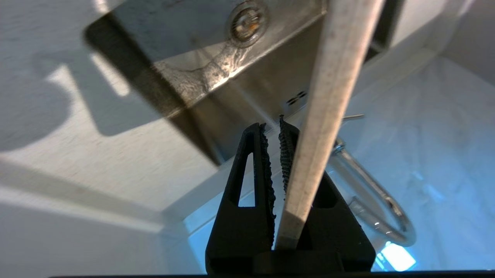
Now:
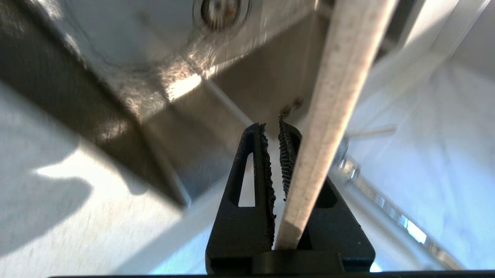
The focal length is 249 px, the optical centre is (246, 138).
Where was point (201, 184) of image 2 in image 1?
[230, 151]
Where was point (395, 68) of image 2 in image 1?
[386, 64]
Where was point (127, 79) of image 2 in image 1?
[181, 79]
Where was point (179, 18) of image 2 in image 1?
[216, 36]
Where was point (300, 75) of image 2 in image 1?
[305, 72]
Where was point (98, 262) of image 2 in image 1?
[169, 193]
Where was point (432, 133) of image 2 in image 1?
[412, 118]
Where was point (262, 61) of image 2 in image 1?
[277, 61]
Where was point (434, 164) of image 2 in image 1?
[409, 142]
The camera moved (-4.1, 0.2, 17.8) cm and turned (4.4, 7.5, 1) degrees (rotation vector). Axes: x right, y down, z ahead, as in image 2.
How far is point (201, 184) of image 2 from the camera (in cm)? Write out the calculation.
In image 1: (230, 151)
Lens distortion: small
Corrected for the turn = (230, 151) rotated by (-4.4, -7.5, -1) degrees = (197, 171)
Disparity in y = 171 − 184 = -13 px
Pixels from centre = 171 − 138 = 33 px
Depth = (focal length × move down − pixels from centre × move ahead) ÷ disparity = (249 × 0.2 − 33 × 17.8) ÷ (-13) = (49.8 − 587.4) ÷ (-13) = -537.6 ÷ (-13) = 41.4 cm
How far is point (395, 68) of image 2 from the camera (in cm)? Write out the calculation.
In image 1: (386, 64)
Lens distortion: small
Corrected for the turn = (386, 64) rotated by (-4.4, -7.5, -1) degrees = (343, 86)
Disparity in x = 343 − 395 = -52 px
Pixels from centre = 343 − 246 = 97 px
Depth = (focal length × move right − pixels from centre × move ahead) ÷ disparity = (249 × (-4.1) − 97 × 17.8) ÷ (-52) = (-1020.9 − 1726.6) ÷ (-52) = -2747.5 ÷ (-52) = 52.8 cm
